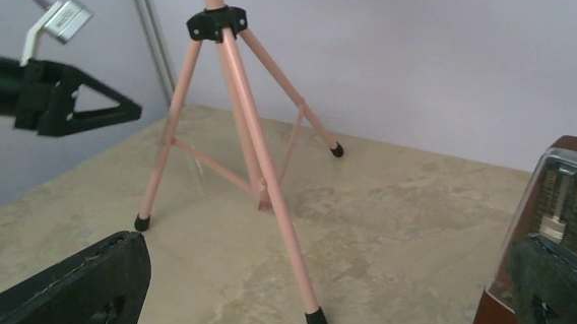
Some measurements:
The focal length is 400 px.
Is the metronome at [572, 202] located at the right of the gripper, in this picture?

Yes

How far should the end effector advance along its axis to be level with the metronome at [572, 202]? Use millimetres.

143

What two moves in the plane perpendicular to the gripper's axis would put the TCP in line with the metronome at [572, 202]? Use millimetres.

right 163, then down 96

